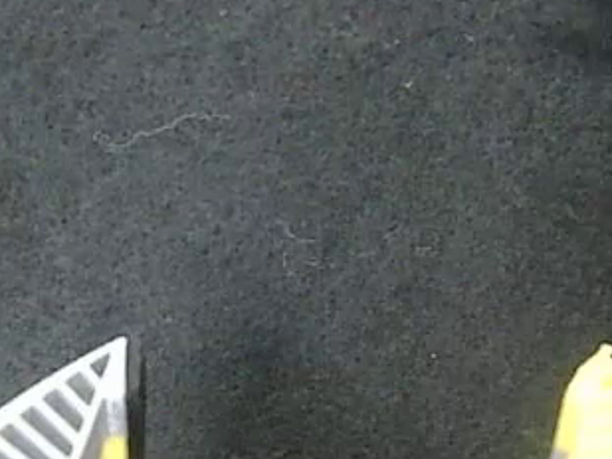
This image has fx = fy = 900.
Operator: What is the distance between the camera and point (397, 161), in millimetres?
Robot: ~164mm
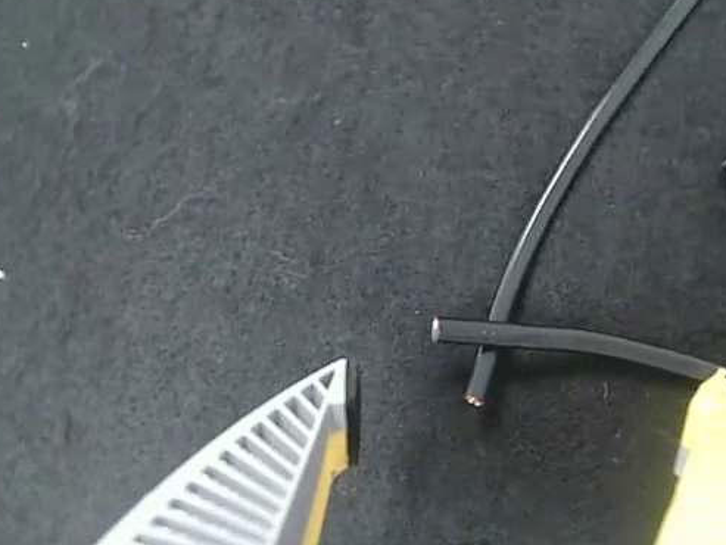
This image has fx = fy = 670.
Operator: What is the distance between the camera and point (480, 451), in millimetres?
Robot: ~152mm
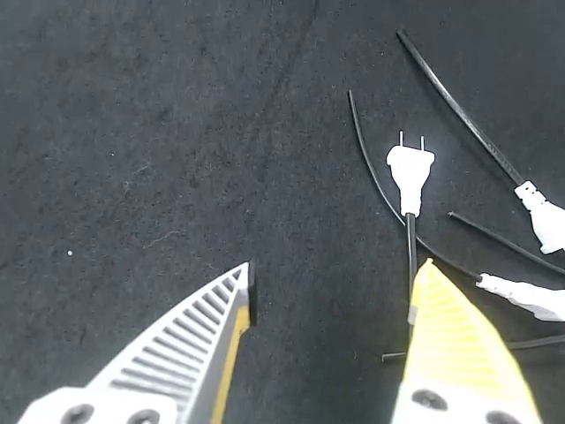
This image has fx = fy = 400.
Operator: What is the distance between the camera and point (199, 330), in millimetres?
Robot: ~98mm
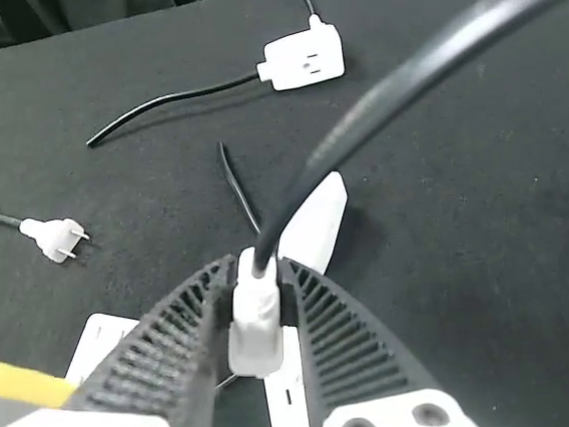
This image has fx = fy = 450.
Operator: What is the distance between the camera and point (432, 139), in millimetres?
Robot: ~256mm
